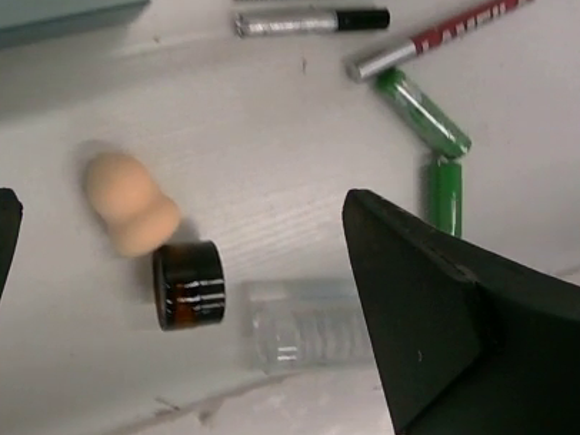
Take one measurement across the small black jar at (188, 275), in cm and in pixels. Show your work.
Actual span ≈ 4.5 cm
Edges: (186, 239), (191, 327)
Apparent span = √((191 - 186)² + (327 - 239)²) = 88 px
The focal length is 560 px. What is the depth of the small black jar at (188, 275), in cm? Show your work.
Distance from the camera = focal length × actual span / apparent span = 560 × 4.5 / 88 = 28.6 cm
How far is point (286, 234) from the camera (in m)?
0.34
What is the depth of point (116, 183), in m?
0.28
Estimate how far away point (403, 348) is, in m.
0.11
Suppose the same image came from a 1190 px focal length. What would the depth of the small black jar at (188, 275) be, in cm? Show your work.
Distance from the camera = focal length × actual span / apparent span = 1190 × 4.5 / 88 = 60.9 cm
